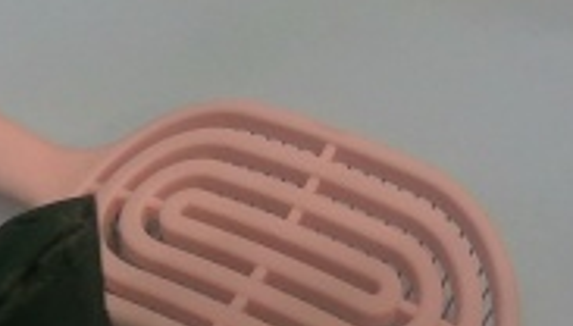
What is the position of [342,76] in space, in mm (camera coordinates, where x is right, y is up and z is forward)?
(20, 31, 248)

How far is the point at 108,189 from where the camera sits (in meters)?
0.18

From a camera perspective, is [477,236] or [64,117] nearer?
[477,236]

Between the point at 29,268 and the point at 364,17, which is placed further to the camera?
the point at 364,17

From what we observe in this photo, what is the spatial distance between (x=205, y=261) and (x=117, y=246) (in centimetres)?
2.5

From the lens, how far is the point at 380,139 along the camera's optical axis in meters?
0.23

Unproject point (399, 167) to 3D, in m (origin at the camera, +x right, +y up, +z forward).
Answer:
(0.028, -0.001, 0.170)

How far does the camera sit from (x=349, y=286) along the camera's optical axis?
0.15m

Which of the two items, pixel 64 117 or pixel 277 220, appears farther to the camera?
pixel 64 117

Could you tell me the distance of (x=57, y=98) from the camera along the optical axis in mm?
238

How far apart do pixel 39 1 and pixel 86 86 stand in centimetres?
5.5

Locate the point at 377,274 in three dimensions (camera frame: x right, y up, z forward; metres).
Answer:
(0.021, -0.026, 0.156)

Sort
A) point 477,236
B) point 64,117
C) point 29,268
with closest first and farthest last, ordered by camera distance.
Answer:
point 29,268 → point 477,236 → point 64,117

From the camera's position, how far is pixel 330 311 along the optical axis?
0.501 ft

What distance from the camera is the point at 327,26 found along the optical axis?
0.27m

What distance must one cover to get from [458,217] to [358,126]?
2.87 inches

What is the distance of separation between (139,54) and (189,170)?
93 mm

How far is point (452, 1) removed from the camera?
0.28 meters

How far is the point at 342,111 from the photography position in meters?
0.24

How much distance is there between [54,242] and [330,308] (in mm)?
82

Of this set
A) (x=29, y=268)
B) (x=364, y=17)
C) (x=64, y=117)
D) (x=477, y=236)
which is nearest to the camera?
(x=29, y=268)

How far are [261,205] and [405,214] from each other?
0.04 metres

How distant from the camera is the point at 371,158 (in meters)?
0.17
